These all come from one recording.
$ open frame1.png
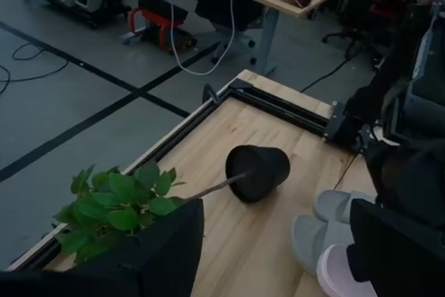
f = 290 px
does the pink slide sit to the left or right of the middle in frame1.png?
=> Right.
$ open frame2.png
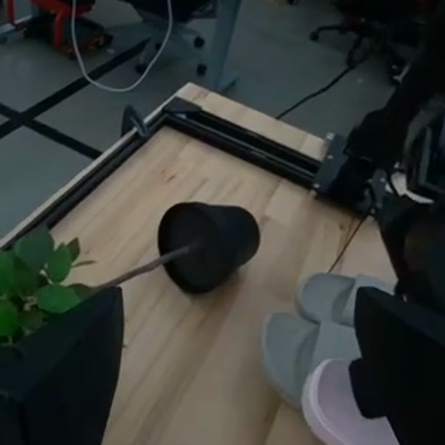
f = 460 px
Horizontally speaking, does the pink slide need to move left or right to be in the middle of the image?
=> Left.
